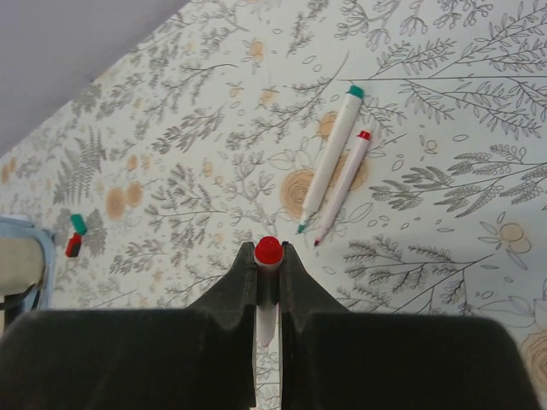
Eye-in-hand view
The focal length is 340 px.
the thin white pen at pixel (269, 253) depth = 11.6 centimetres
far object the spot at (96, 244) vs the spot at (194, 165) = The spot at (96, 244)
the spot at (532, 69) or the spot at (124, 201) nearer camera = The spot at (532, 69)
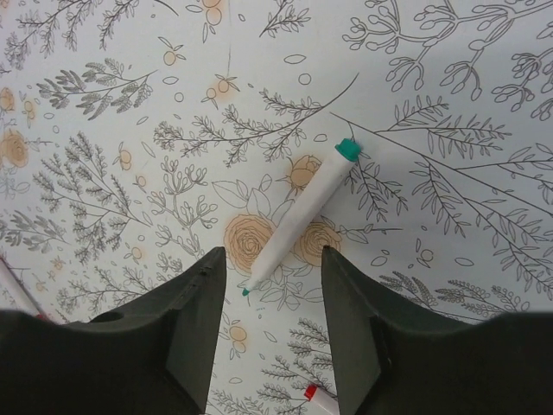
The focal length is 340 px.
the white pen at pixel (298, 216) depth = 18.3 centimetres
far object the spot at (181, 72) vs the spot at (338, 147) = The spot at (181, 72)
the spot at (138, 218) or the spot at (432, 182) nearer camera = The spot at (432, 182)
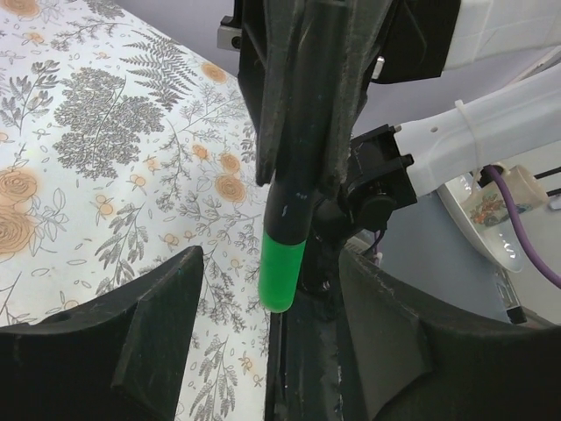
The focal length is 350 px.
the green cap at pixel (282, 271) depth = 12.2 centimetres
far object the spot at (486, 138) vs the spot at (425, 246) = The spot at (425, 246)
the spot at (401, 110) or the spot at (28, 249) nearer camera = The spot at (28, 249)
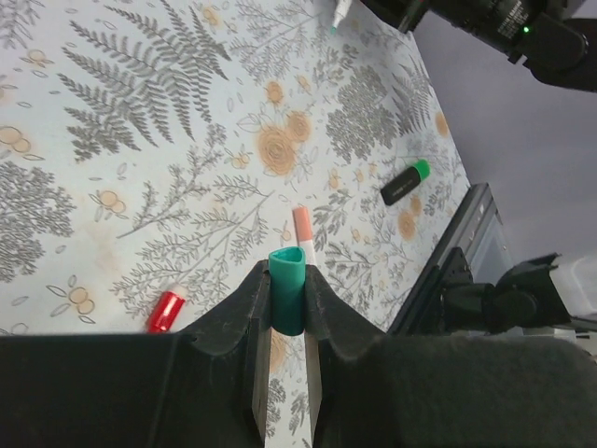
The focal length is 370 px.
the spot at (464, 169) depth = 61.9 centimetres
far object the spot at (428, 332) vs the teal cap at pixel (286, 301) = The spot at (428, 332)
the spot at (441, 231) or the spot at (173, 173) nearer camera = The spot at (173, 173)
